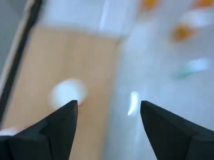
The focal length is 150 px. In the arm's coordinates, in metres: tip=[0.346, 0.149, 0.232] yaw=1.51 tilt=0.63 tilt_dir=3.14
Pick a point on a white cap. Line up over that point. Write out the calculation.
White cap: at (69, 93)
Spot straight below the gripper: (106, 116)
Error right in the image ≈ -0.061 m
Error up in the image ≈ 0.035 m
Image right, in the arm's axes = (cos(yaw), sin(yaw)) = (cos(1.51), sin(1.51)) = (0.061, 0.998)
Image up, in the arm's axes = (-sin(yaw), cos(yaw)) = (-0.998, 0.061)
Move = error right × image right + error up × image up = -0.061 × (0.061, 0.998) + 0.035 × (-0.998, 0.061) = (-0.039, -0.059) m
Goal = tip + move = (0.346, 0.149) + (-0.039, -0.059) = (0.307, 0.090) m
Distance to move = √((-0.039)² + (-0.059)²) = 0.071 m
Lined up to begin with (within 0.02 m)? 0.071 ≥ 0.02, so no
